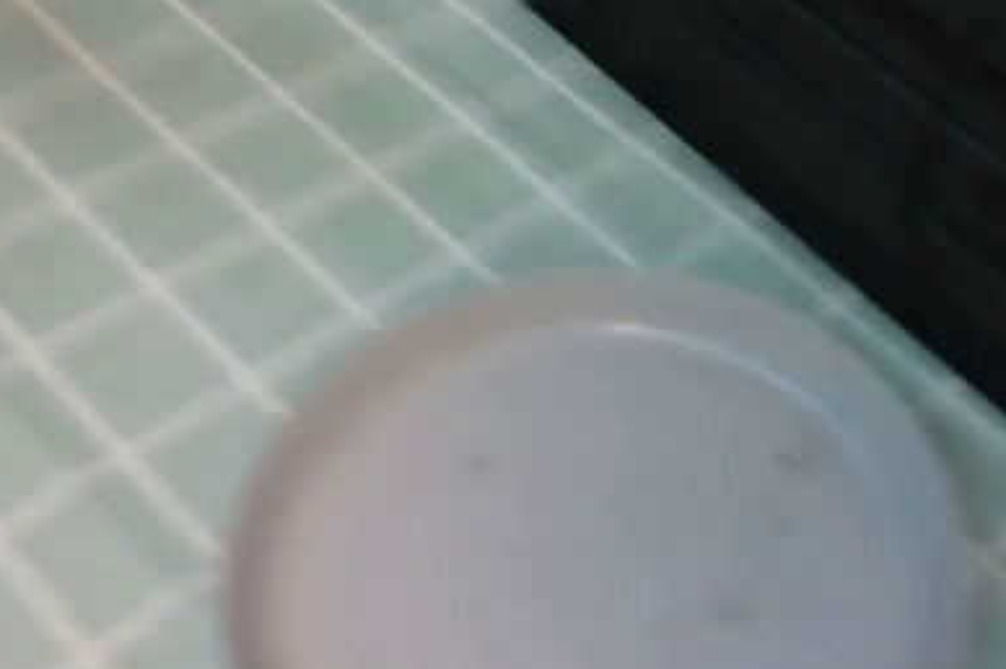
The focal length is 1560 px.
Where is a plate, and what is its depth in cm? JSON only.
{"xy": [597, 561], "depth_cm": 43.5}
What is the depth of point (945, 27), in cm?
57.4
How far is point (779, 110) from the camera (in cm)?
52.3
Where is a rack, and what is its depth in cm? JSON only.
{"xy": [999, 198], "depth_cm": 51.8}
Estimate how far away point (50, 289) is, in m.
0.475
